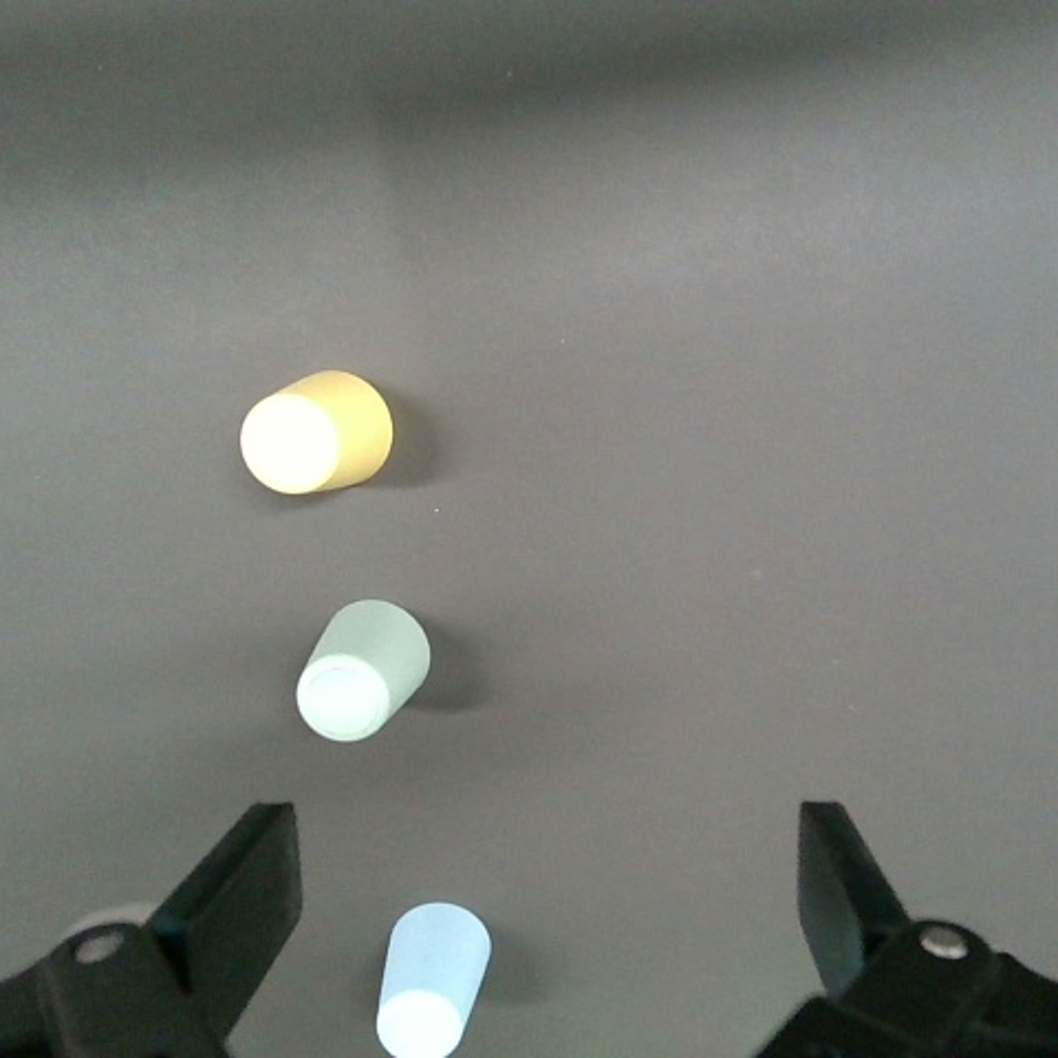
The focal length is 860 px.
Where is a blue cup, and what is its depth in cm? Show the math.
Position in the image: (430, 981)
Endpoints: (385, 973), (480, 992)
Size in the image = √((480 - 385)² + (992 - 973)²) = 97 px
True size ≈ 6.7 cm
Distance from the camera = focal length × true size / size in the image = 860 × 6.7 / 97 = 59.4 cm
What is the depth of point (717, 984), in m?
0.66
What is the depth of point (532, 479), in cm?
57.2
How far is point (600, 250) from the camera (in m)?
0.54
